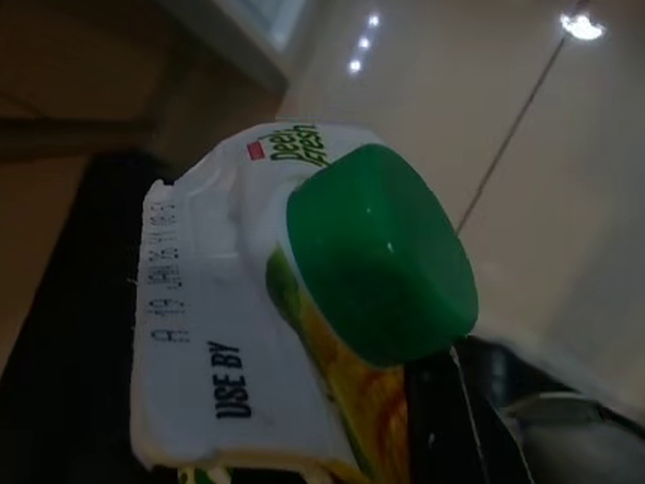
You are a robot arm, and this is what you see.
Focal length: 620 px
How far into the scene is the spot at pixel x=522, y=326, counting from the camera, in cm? roughly 65.0 centimeters
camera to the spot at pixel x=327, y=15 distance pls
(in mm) roughly 652 millimeters
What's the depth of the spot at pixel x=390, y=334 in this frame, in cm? roughly 6.9 centimeters
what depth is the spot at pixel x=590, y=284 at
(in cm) roughly 63.4 centimeters
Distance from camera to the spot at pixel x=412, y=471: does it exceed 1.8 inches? yes
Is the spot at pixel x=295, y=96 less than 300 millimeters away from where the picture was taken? no
